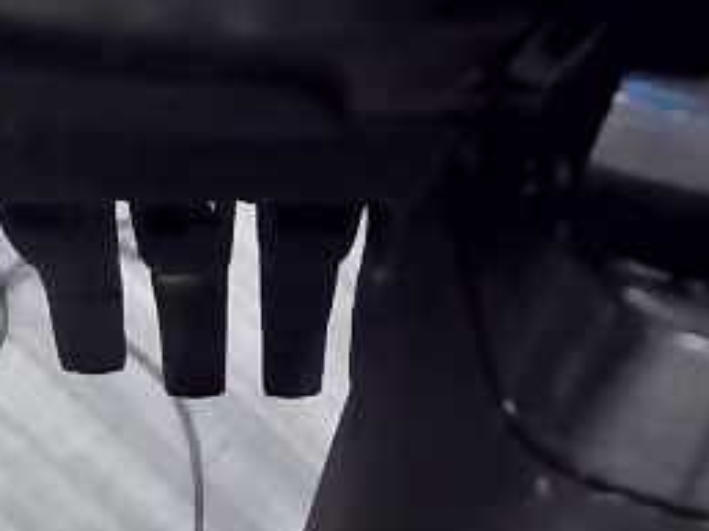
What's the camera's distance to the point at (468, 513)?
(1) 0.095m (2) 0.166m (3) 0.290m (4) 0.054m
4
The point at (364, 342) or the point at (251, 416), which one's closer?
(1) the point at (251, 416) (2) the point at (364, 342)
2
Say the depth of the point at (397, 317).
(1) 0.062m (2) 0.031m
1
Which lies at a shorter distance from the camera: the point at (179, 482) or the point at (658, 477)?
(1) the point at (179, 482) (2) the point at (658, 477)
2
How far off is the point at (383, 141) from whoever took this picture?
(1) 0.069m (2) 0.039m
1
